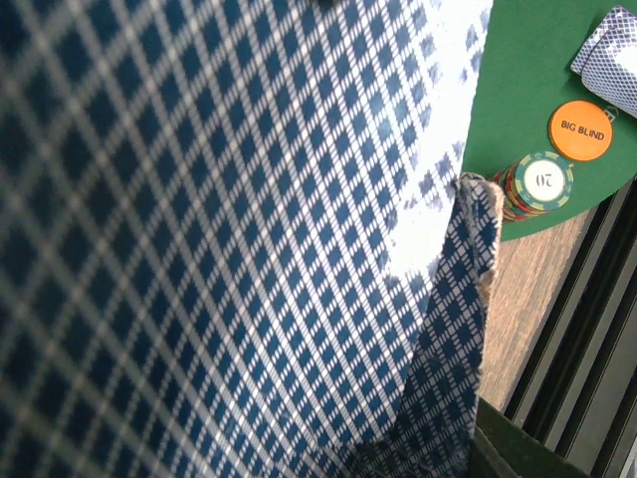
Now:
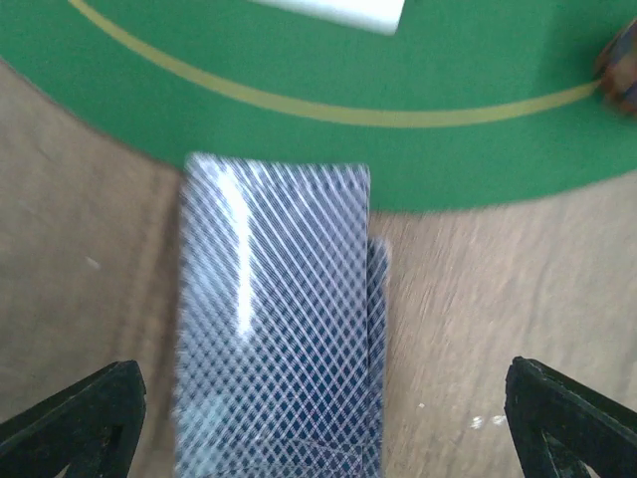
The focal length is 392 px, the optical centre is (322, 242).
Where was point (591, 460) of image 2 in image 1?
on the gripper
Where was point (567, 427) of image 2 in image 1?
on the gripper
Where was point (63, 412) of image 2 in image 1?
on the gripper
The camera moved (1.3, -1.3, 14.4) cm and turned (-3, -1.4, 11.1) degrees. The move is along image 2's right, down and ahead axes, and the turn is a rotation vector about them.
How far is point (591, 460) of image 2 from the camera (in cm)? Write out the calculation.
In image 1: it moves with the camera, so can't triangulate
Depth ≈ 6.5 cm
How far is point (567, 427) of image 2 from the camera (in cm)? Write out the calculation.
In image 1: it moves with the camera, so can't triangulate
Depth ≈ 7.1 cm
